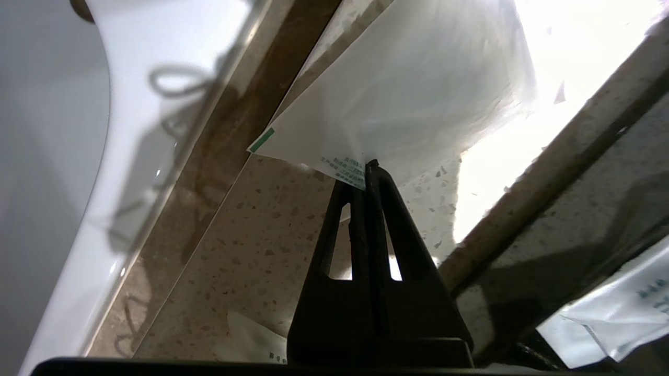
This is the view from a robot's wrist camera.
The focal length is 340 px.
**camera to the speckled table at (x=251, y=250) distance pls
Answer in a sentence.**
In this image, the depth of the speckled table at (x=251, y=250) is roughly 16.3 centimetres.

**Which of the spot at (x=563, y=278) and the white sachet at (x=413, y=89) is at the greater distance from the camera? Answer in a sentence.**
Depth comparison of the spot at (x=563, y=278) and the white sachet at (x=413, y=89): the farther is the spot at (x=563, y=278).

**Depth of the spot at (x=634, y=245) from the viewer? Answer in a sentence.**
The distance between the lens and the spot at (x=634, y=245) is 13.5 centimetres.

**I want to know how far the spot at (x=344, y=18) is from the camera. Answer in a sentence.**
The spot at (x=344, y=18) has a depth from the camera of 13.1 centimetres.

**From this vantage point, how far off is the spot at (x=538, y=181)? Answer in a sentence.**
Along the camera's viewing axis, the spot at (x=538, y=181) is 14.8 centimetres out.

